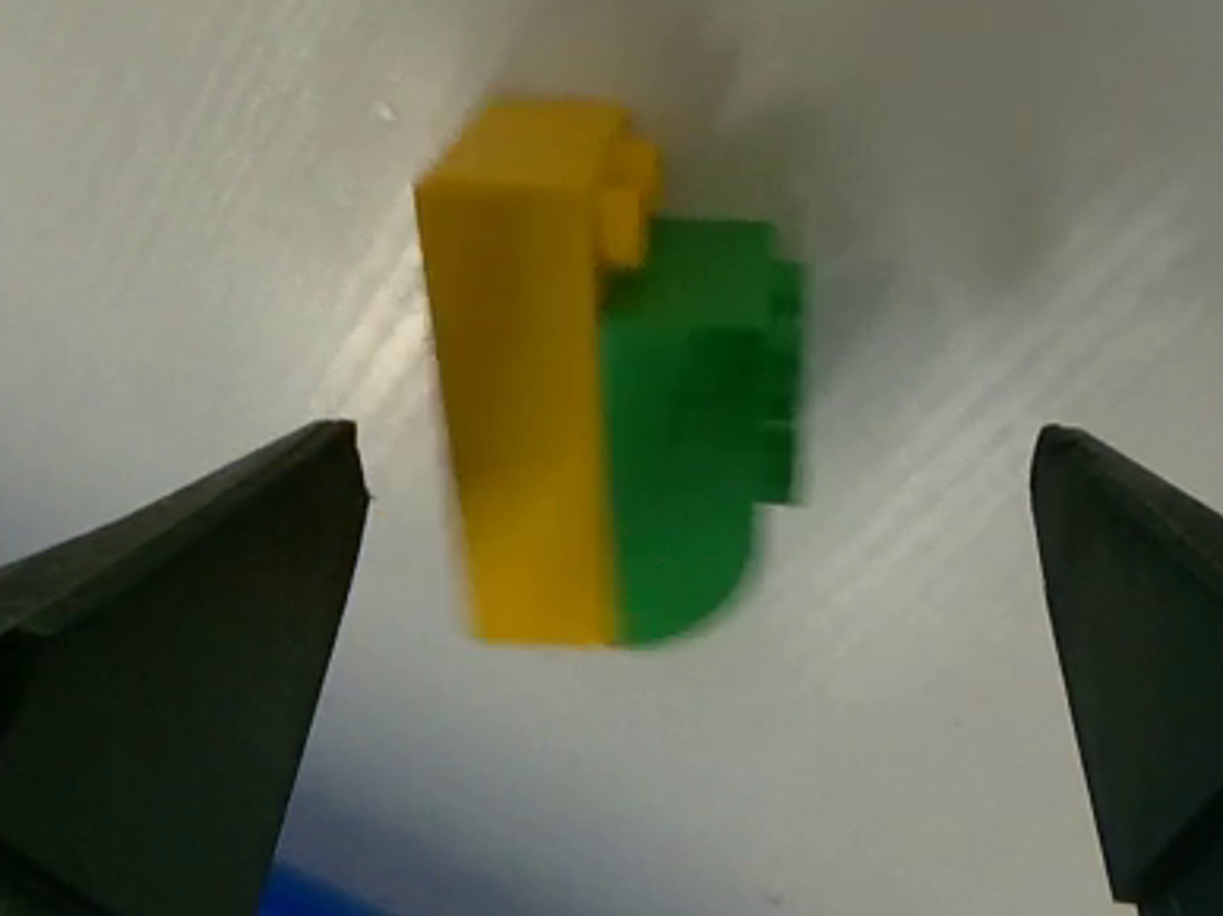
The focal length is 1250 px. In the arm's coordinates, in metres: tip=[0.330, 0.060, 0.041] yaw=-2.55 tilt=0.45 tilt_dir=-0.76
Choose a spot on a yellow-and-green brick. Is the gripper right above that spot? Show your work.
Yellow-and-green brick: pixel (608, 405)
Going straight down, the gripper lands at: (692, 459)
Gap right in the picture ≈ -0.008 m
Gap up in the picture ≈ 0.011 m
Picture right, in the arm's axes = (cos(yaw), sin(yaw)) = (cos(-2.55), sin(-2.55)) = (-0.830, -0.558)
Picture up, in the arm's axes = (-sin(yaw), cos(yaw)) = (0.558, -0.830)
Move = gap right × picture right + gap up × picture up = -0.008 × (-0.830, -0.558) + 0.011 × (0.558, -0.830) = (0.013, -0.005) m
New position = tip + move = (0.330, 0.060) + (0.013, -0.005) = (0.343, 0.055) m
Distance to move = √(0.013² + (-0.005)²) = 0.014 m
Lined up (within 0.02 m)? 0.014 < 0.02, so yes
